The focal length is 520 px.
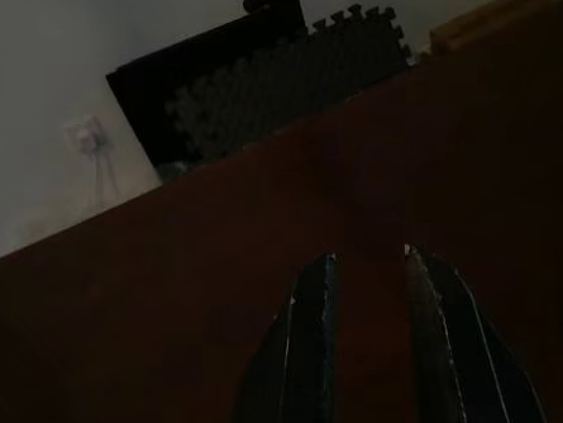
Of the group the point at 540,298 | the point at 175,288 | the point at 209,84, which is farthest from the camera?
the point at 209,84

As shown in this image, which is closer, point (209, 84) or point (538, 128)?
point (538, 128)

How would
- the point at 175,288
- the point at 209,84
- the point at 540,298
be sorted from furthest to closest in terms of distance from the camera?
1. the point at 209,84
2. the point at 175,288
3. the point at 540,298

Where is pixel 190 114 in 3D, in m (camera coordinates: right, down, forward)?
(-0.182, -0.195, 1.051)

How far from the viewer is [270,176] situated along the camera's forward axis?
42.7 centimetres

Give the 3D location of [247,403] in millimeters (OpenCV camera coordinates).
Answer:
(-5, 27, 74)

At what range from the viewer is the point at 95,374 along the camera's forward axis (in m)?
0.326

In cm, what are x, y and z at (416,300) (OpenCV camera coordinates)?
(2.5, 1.7, 9.5)

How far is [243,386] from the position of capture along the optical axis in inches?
3.13

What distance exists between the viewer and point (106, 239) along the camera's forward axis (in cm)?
42.3

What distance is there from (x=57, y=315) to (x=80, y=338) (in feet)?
0.109

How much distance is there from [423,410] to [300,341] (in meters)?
0.023

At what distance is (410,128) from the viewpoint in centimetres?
42.6

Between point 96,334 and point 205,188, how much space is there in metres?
0.145

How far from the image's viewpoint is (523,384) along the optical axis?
0.232 ft

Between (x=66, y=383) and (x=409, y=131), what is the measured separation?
1.011 feet

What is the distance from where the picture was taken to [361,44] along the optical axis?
43.51 inches

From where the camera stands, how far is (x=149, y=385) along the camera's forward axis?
1.008ft

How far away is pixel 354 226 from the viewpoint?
358 mm

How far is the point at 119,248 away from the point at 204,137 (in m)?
0.674

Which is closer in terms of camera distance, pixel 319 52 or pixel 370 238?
pixel 370 238

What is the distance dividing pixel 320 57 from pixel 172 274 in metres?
0.821
